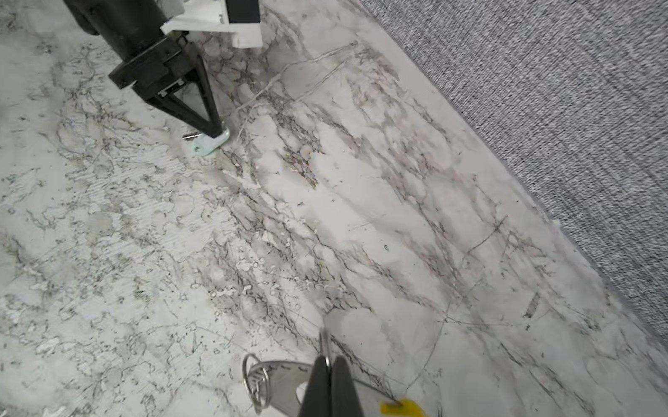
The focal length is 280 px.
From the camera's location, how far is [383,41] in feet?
1.799

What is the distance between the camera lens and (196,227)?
0.975 feet

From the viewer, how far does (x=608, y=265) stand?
1.428 ft

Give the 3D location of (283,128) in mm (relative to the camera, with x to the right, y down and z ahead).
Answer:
(-69, -103, 388)

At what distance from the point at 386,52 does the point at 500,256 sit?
1.278ft

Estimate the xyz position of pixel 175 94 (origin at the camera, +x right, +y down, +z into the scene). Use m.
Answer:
(-0.172, -0.116, 0.306)

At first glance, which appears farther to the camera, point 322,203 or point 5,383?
point 322,203

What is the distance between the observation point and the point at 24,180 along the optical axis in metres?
0.273

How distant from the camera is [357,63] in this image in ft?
1.624

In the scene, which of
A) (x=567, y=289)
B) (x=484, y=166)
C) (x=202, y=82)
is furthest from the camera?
(x=484, y=166)

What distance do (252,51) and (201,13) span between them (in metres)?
0.181

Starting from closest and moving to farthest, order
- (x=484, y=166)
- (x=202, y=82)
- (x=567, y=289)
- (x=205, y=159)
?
(x=202, y=82) → (x=205, y=159) → (x=567, y=289) → (x=484, y=166)

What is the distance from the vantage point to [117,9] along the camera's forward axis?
23.8 cm

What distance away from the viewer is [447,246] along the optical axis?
372mm

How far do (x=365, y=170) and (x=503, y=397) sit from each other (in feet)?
0.959

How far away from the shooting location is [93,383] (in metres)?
0.222

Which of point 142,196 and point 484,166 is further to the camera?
point 484,166

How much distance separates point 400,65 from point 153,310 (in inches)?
20.46

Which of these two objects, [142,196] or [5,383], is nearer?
[5,383]

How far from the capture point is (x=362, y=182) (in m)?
0.382

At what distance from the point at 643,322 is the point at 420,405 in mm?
380

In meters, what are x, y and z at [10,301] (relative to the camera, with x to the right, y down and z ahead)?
(-0.267, 0.072, 0.230)

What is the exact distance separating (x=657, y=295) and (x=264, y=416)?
56.1cm
